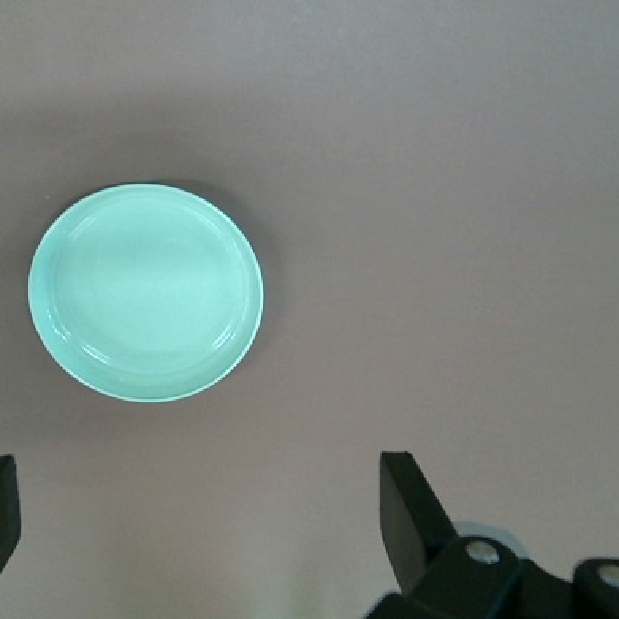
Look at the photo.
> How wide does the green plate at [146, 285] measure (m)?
0.197 m
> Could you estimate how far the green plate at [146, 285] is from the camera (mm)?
539 mm
